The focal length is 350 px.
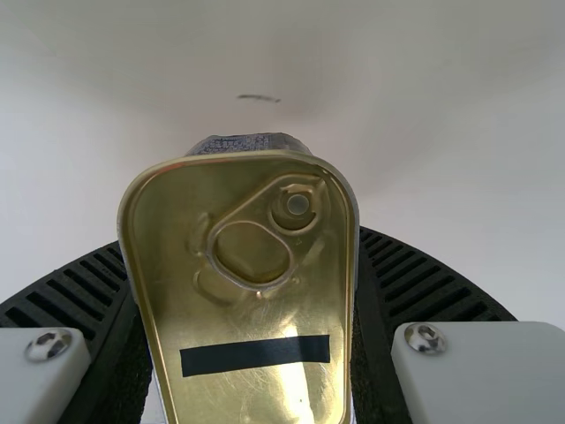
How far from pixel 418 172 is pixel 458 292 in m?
0.14

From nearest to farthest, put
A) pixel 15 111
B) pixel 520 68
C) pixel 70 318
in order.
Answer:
pixel 70 318, pixel 520 68, pixel 15 111

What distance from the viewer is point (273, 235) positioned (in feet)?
0.27

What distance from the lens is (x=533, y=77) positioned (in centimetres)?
18.3

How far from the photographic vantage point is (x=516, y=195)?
20.2cm

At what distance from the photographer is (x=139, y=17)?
0.610 ft

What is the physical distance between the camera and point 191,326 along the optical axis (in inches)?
3.37

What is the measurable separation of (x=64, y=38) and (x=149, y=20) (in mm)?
50

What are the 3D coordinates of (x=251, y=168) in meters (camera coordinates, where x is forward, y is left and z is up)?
(0.077, 0.007, 0.010)

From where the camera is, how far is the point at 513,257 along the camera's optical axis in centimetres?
21.3

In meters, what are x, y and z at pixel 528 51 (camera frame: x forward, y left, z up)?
(0.179, -0.128, 0.084)

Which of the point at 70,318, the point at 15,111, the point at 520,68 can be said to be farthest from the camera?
the point at 15,111

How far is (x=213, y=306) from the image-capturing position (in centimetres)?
8.5

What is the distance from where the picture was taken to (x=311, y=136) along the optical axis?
0.20 meters

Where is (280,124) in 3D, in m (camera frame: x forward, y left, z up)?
(0.197, 0.002, 0.050)

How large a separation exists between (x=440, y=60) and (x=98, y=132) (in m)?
0.20

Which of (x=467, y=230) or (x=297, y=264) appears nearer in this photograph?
(x=297, y=264)

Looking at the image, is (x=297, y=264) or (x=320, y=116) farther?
(x=320, y=116)

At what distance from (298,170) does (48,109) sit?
197mm

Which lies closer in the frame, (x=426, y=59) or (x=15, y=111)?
(x=426, y=59)

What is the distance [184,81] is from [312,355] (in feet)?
0.54

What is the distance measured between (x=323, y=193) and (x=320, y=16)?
14.0 cm

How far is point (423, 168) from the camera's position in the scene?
0.660 feet
